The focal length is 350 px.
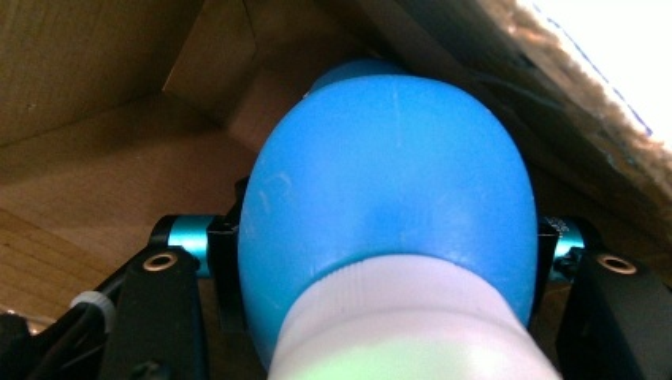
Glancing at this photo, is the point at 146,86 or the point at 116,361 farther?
the point at 146,86

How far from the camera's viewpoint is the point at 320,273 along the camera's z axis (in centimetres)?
6.3

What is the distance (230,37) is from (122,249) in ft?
0.534

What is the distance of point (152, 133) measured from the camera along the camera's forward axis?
156 millimetres

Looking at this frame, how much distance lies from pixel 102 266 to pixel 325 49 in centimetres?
17.8

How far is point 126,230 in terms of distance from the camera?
0.282ft

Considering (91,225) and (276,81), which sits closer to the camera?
(91,225)

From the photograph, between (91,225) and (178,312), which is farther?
(91,225)

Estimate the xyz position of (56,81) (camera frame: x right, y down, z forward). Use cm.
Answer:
(-8.2, -3.2, 10.0)

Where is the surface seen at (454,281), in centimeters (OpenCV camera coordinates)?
(1.9, 1.5, 5.6)

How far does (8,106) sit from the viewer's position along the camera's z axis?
8.7 cm

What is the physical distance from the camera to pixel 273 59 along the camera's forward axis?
0.692ft

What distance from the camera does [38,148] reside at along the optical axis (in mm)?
103

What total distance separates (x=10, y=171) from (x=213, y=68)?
0.453 feet

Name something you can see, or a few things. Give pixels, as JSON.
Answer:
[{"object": "blue rubber bulb", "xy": [389, 190]}]

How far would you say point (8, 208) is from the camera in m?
0.082

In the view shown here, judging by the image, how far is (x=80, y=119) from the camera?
0.127 m

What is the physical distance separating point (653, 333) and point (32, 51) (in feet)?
0.468
